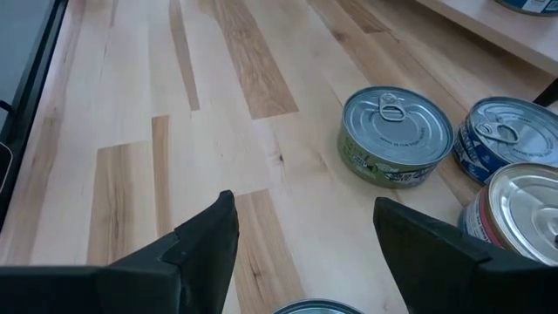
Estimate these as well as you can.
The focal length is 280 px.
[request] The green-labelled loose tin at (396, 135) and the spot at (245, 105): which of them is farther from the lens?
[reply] The spot at (245, 105) sits farther back.
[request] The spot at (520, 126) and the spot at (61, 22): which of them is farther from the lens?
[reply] The spot at (61, 22) sits farther back.
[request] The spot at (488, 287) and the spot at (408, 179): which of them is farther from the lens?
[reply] The spot at (408, 179) sits farther back.
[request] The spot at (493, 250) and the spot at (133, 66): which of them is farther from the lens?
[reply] The spot at (133, 66) sits farther back.
